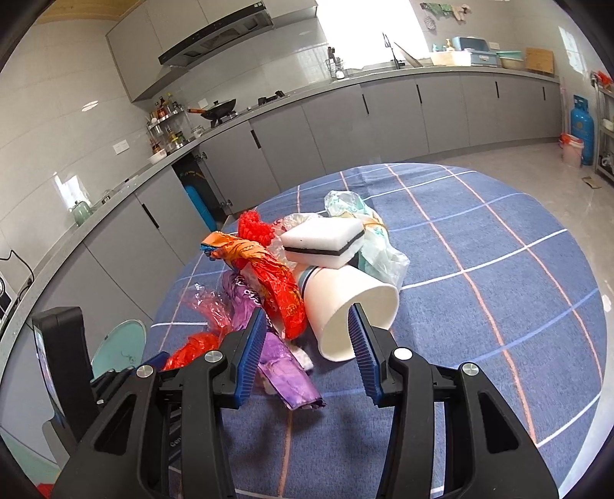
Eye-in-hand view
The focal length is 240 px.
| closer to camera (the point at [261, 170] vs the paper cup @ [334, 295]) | the paper cup @ [334, 295] |
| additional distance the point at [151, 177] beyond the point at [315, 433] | 34.4 inches |
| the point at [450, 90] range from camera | 47.3 inches |
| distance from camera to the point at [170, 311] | 11.8 inches |
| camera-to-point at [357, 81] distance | 49.3 inches |
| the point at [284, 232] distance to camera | 9.1 inches |
